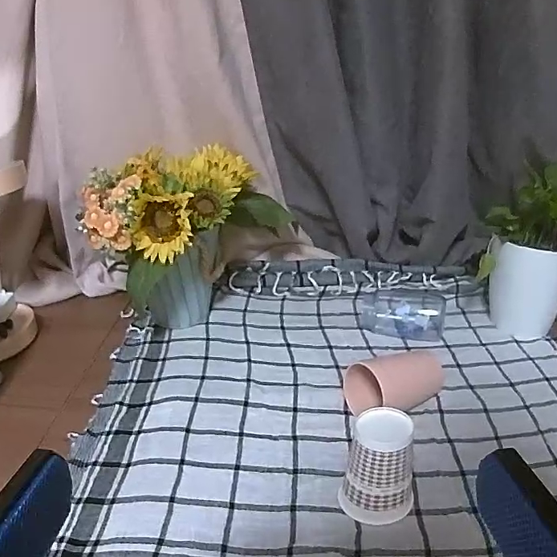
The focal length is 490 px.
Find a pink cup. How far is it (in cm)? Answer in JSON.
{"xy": [401, 378], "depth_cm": 53.3}
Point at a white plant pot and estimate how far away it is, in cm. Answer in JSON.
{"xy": [526, 284], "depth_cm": 66.8}
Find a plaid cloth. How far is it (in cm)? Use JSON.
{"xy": [209, 541], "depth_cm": 40.5}
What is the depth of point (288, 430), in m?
0.545
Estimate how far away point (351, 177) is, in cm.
79.2
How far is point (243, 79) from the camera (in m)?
0.775
